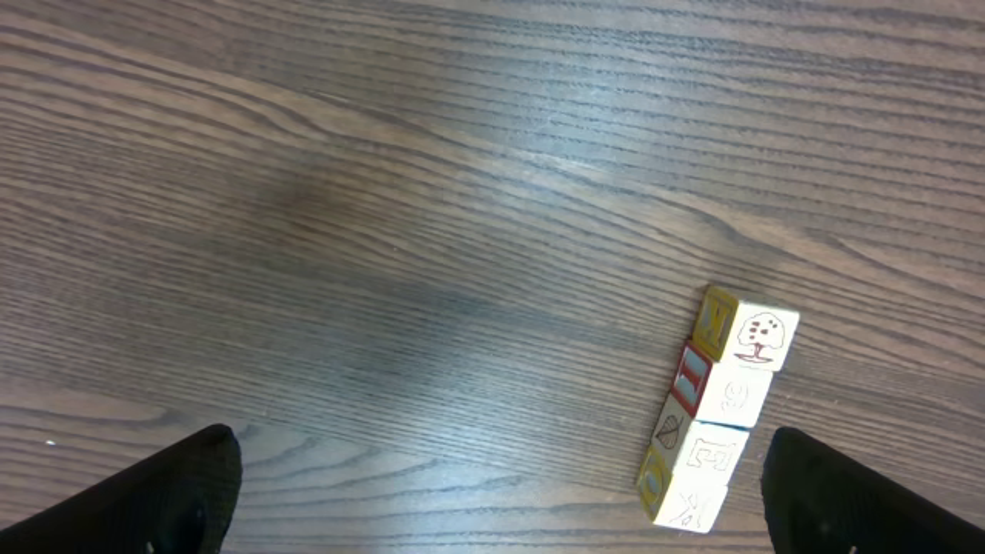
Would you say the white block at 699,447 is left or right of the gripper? Right.
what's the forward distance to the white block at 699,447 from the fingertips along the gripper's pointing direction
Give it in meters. 0.11 m.
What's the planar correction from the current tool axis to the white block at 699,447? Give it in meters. Right 0.10 m / down 0.10 m.
